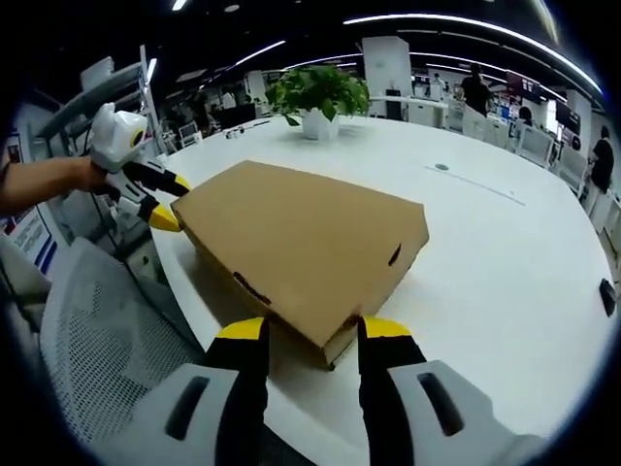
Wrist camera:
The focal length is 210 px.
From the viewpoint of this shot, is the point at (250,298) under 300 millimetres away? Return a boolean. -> True
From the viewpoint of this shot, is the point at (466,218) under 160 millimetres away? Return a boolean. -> False
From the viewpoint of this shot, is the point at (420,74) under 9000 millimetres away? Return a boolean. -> True
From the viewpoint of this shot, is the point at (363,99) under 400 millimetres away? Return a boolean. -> False
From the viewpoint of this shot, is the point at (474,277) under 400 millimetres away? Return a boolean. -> True
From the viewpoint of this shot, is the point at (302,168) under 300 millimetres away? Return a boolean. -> False
